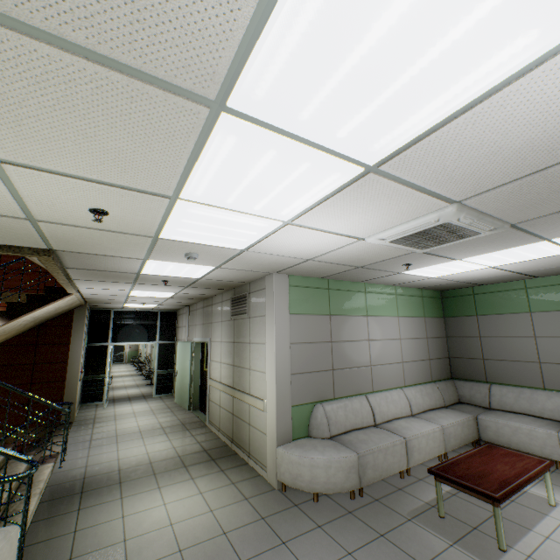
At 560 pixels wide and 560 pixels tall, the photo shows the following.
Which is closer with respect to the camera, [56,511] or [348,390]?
[56,511]

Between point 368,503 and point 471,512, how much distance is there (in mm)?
1252

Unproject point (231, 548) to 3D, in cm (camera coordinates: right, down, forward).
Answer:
(-53, 291, 304)

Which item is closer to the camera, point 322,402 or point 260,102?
point 260,102

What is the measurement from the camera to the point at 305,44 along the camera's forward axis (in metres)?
1.00

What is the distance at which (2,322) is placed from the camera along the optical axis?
211 inches

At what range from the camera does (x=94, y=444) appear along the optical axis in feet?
19.7

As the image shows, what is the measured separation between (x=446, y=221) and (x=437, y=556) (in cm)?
338

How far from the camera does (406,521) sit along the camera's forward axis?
11.2ft

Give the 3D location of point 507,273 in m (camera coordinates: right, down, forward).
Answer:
(4.23, -0.12, 5.19)

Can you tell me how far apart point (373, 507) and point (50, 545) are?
383 centimetres

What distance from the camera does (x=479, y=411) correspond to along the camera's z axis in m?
5.84

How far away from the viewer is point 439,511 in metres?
3.48

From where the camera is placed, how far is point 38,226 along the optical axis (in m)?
2.62

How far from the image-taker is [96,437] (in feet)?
21.3

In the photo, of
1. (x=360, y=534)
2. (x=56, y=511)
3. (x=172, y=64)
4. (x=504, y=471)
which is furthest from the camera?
(x=56, y=511)

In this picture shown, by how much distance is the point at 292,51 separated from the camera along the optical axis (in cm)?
103

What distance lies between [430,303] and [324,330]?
3510 millimetres

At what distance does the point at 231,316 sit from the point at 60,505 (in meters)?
3.86

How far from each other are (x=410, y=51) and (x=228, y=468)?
5.76m

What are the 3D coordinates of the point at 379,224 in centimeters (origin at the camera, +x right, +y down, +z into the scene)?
(96, -54, 270)

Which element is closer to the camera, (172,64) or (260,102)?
(172,64)

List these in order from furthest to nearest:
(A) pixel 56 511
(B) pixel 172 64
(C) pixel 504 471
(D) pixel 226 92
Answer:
(A) pixel 56 511
(C) pixel 504 471
(D) pixel 226 92
(B) pixel 172 64
